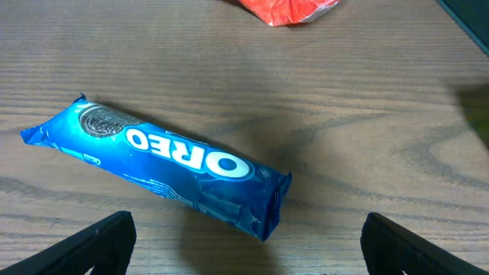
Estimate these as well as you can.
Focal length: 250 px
By the rule that equal-sized things look smaller with distance, which of two equal-sized objects at these positions would seem smallest, the Oreo packet located at (230,187) or the red packet located at (280,12)? Answer: The red packet.
Does `assert z(the Oreo packet located at (230,187)) >= z(the red packet located at (280,12))` pass, with z the distance along the camera's optical axis? Answer: No.
